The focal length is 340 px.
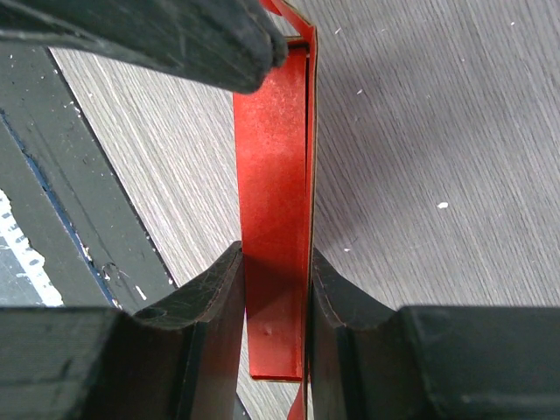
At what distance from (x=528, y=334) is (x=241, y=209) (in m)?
0.094

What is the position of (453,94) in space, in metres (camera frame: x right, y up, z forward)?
(0.091, 0.061, 0.180)

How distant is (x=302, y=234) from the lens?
117mm

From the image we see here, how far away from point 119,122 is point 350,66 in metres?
0.156

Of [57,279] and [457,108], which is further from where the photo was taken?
[57,279]

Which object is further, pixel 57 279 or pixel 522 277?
pixel 57 279

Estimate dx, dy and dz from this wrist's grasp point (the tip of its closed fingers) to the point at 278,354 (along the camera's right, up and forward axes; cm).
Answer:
(0.2, -3.9, -1.5)

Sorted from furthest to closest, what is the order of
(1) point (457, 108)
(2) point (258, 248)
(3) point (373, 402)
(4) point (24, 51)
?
(4) point (24, 51) > (1) point (457, 108) > (2) point (258, 248) > (3) point (373, 402)

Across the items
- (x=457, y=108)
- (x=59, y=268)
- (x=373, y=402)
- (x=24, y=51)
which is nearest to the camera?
(x=373, y=402)

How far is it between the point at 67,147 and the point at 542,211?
30.7 centimetres

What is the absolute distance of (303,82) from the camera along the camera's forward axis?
3.95 inches

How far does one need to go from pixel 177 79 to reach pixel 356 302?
18.8 centimetres

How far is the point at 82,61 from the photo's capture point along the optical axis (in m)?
0.226

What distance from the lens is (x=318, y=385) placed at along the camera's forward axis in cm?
8.1

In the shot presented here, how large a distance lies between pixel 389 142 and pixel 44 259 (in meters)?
0.281

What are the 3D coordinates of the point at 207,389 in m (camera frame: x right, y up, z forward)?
(-0.015, -0.037, 0.069)

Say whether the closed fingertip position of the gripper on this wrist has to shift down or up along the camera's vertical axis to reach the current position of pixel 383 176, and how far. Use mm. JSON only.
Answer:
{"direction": "up", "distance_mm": 37}

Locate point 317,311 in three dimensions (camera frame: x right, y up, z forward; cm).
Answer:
(0.9, -2.6, 8.7)

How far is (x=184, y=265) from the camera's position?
0.249 m

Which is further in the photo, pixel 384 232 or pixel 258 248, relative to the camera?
pixel 384 232

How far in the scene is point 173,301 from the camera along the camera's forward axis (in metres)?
0.083

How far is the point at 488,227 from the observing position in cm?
19.3

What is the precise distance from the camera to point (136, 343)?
4.1 centimetres

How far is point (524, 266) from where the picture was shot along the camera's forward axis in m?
0.193

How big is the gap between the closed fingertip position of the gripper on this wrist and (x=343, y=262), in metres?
0.083

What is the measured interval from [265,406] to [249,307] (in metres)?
0.179

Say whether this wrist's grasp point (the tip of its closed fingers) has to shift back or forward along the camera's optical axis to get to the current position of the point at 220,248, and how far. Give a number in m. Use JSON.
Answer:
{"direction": "forward", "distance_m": 0.088}
